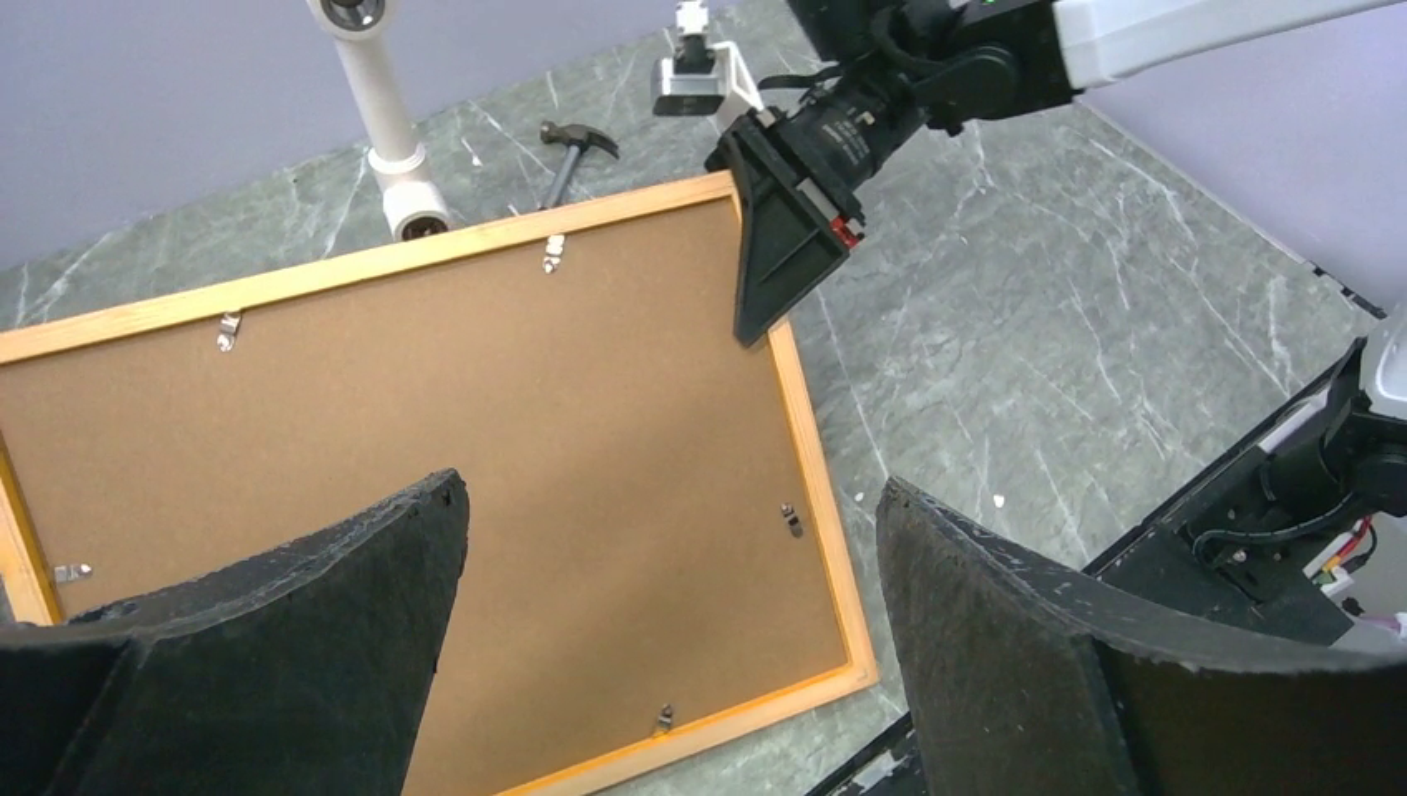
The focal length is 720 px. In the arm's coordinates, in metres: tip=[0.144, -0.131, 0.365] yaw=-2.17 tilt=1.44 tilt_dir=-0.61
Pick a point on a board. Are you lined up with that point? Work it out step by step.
Board: pixel (427, 357)
Spot straight below the gripper: (654, 713)
Offset right in the image ≈ -0.129 m
Offset up in the image ≈ 0.154 m
Image right, in the arm's axes = (cos(yaw), sin(yaw)) = (cos(-2.17), sin(-2.17)) = (-0.564, -0.826)
Image up, in the arm's axes = (-sin(yaw), cos(yaw)) = (0.826, -0.564)
Move = offset right × image right + offset up × image up = -0.129 × (-0.564, -0.826) + 0.154 × (0.826, -0.564) = (0.200, 0.020) m
New position = tip + move = (0.144, -0.131) + (0.200, 0.020) = (0.344, -0.111) m
Length of the move = √(0.200² + 0.020²) = 0.201 m
Lined up (within 0.02 m)? 0.201 ≥ 0.02, so no
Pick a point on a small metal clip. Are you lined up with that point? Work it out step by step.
Small metal clip: pixel (231, 315)
Spot straight below the gripper: (654, 713)
Offset right in the image ≈ -0.221 m
Offset up in the image ≈ 0.158 m
Image right, in the arm's axes = (cos(yaw), sin(yaw)) = (cos(-2.17), sin(-2.17)) = (-0.564, -0.826)
Image up, in the arm's axes = (-sin(yaw), cos(yaw)) = (0.826, -0.564)
Move = offset right × image right + offset up × image up = -0.221 × (-0.564, -0.826) + 0.158 × (0.826, -0.564) = (0.255, 0.093) m
New position = tip + move = (0.144, -0.131) + (0.255, 0.093) = (0.399, -0.038) m
Length of the move = √(0.255² + 0.093²) = 0.271 m
Lined up (within 0.02 m)? 0.271 ≥ 0.02, so no
